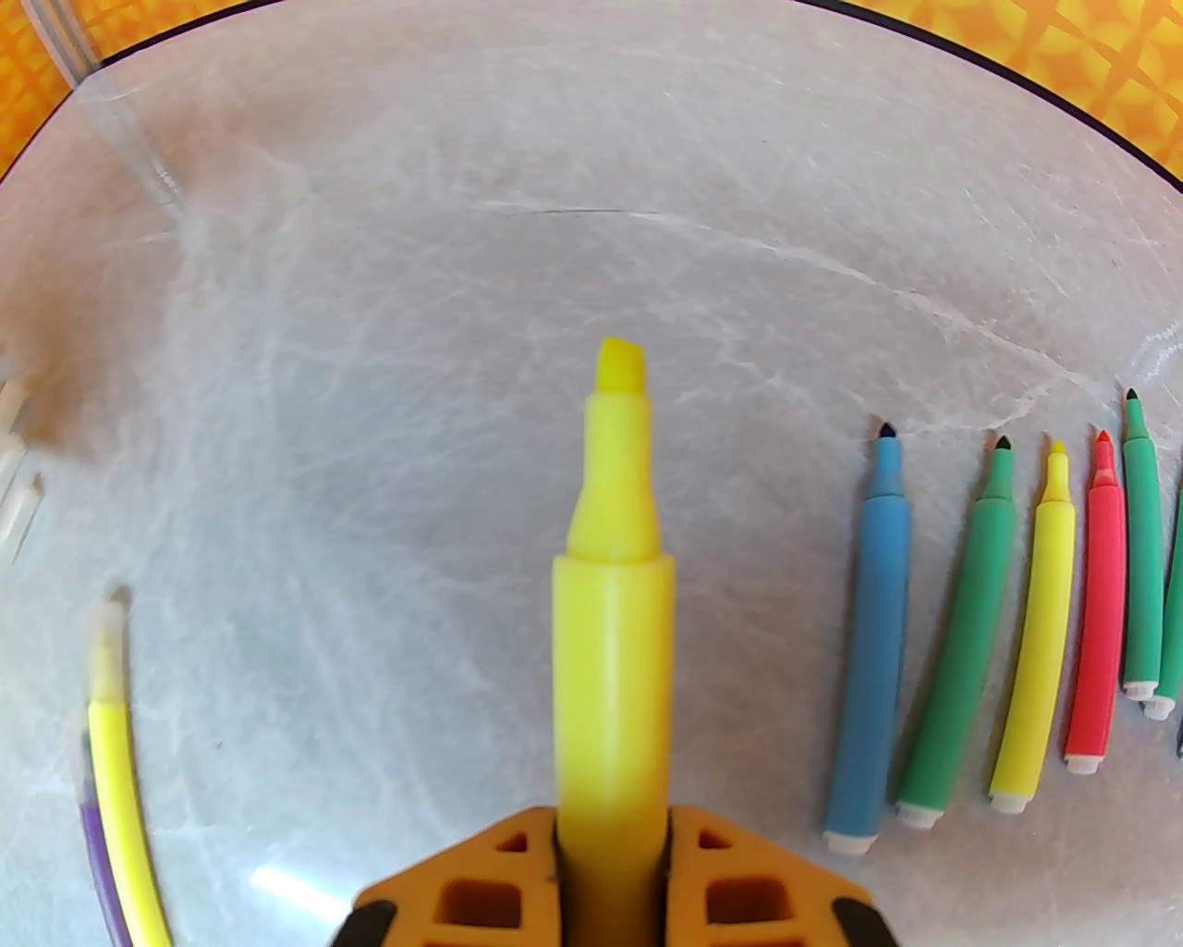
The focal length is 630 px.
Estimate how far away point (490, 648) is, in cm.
16.2
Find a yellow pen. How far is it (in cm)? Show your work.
Position in the image: (614, 577)
Edges: (553, 642), (672, 642)
Size in pixels = 672 − 553 = 119 px
Actual size ≈ 1.4 cm
Distance from the camera = focal length × actual size / size in pixels = 630 × 1.4 / 119 = 7.4 cm
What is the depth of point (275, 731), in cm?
15.6
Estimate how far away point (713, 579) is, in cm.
16.6
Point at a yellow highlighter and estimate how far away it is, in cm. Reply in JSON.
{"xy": [1049, 590], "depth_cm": 14.8}
